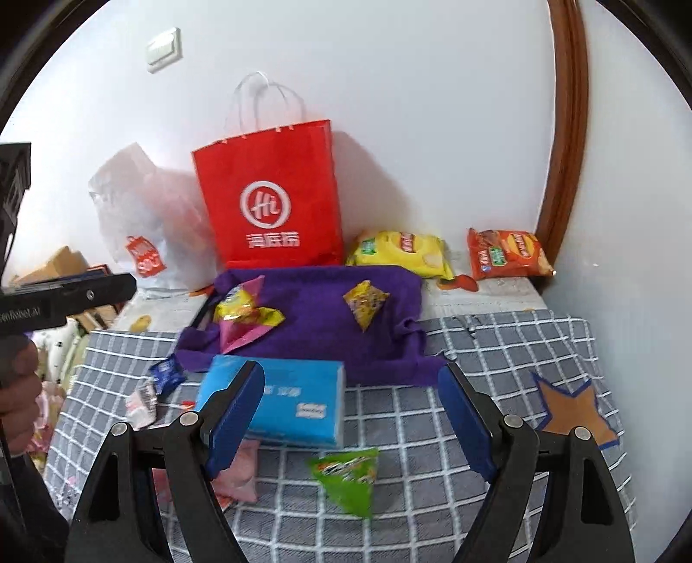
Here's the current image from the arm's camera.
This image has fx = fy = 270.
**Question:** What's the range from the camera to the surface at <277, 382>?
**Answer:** 10.0in.

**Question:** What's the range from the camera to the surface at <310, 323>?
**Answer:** 15.6in.

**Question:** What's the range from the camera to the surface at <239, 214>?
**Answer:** 16.1in.

